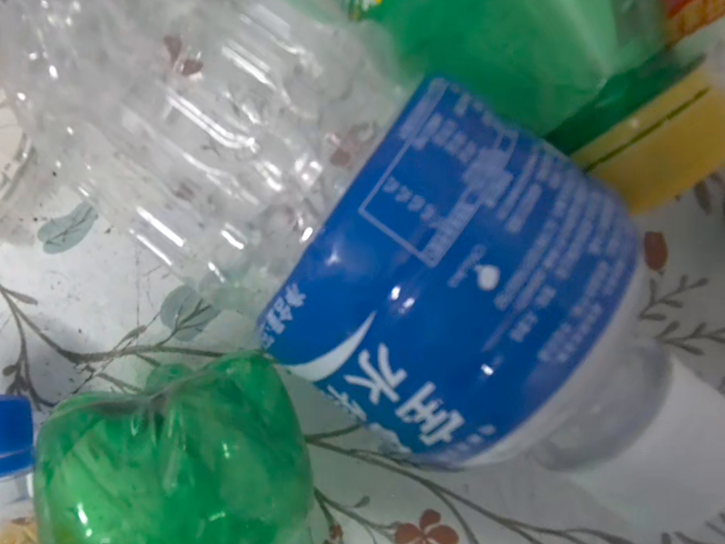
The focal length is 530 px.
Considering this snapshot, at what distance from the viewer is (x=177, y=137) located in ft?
0.31

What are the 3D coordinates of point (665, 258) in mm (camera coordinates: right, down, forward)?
(75, -2, 165)

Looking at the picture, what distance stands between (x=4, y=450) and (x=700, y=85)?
16.0 centimetres

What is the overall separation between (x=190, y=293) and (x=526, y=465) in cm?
10.3

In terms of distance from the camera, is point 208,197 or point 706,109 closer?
point 208,197

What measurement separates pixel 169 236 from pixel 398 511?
0.320 feet

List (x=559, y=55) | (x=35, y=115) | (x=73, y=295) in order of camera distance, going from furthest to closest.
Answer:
(x=73, y=295)
(x=559, y=55)
(x=35, y=115)

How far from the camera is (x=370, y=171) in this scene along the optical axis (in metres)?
0.09

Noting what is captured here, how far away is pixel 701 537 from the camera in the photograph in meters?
0.16

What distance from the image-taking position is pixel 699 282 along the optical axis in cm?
16.6

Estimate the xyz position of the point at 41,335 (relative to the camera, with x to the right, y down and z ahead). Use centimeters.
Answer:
(-9.5, 1.7, 13.7)

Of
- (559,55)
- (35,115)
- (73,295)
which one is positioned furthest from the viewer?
(73,295)

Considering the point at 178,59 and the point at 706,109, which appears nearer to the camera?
the point at 178,59

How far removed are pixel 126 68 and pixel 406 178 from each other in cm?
5.4

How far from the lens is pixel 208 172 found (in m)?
0.09

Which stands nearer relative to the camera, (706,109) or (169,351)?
(706,109)

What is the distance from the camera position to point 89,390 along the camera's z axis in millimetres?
138

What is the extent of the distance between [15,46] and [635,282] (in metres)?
0.12

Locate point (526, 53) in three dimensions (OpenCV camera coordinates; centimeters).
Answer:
(2.9, -3.9, 11.9)

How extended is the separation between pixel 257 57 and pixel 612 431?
0.302 feet

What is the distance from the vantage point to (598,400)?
11.3 cm

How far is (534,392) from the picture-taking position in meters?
0.10

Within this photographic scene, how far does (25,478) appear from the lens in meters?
0.11
